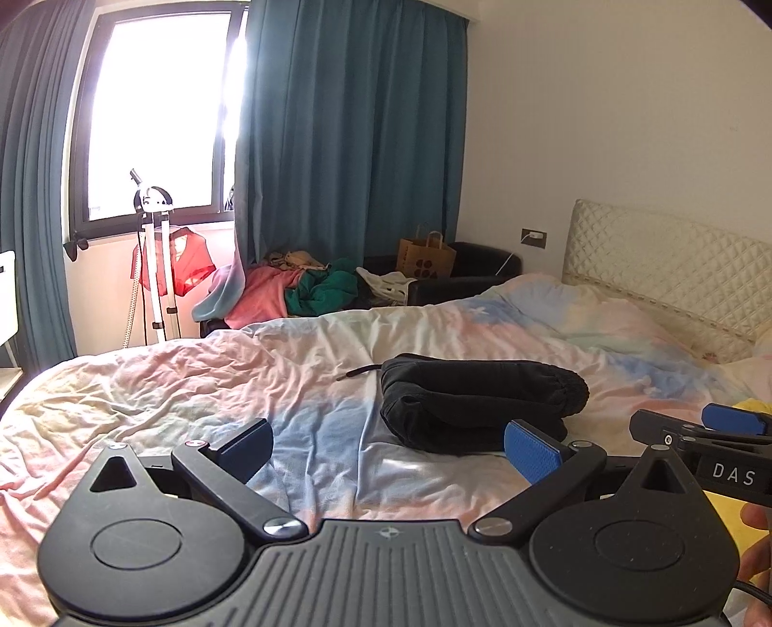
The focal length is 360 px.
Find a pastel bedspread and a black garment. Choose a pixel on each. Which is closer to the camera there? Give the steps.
Pastel bedspread: pixel (193, 386), depth ≈ 67.1 cm
Black garment: pixel (475, 403), depth ≈ 52.8 cm
Comparison: 52.8 < 67.1
Closer: black garment
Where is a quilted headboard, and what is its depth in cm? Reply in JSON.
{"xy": [676, 270], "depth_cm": 103.1}
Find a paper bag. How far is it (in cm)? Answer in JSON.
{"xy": [425, 258], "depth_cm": 201.2}
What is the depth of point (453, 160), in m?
2.154
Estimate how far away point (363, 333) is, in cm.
96.8
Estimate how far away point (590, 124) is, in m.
1.316
